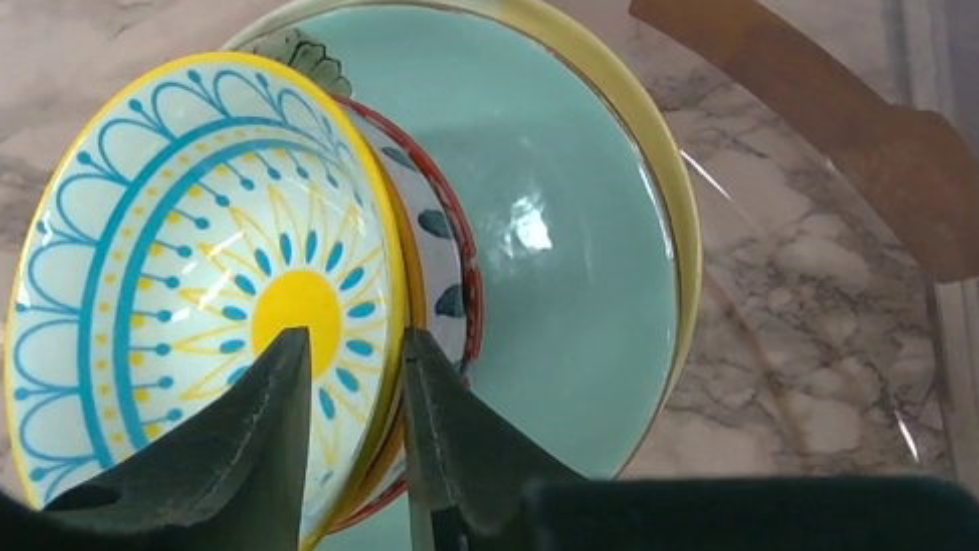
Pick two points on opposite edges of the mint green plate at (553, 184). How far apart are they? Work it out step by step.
Real span ~ 16.6 cm
Edge pixels: (373, 4), (654, 411)
Span in pixels = sqrt((654 - 373)**2 + (411 - 4)**2) = 495 px
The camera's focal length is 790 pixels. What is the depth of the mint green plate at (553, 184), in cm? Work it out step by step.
Depth = focal length * real span / span in pixels = 790 * 16.6 / 495 = 26.5 cm
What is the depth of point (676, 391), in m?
0.325
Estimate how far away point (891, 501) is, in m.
0.033
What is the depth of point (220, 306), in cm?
20.5
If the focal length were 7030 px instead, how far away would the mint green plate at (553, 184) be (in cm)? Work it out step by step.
Depth = focal length * real span / span in pixels = 7030 * 16.6 / 495 = 235.8 cm
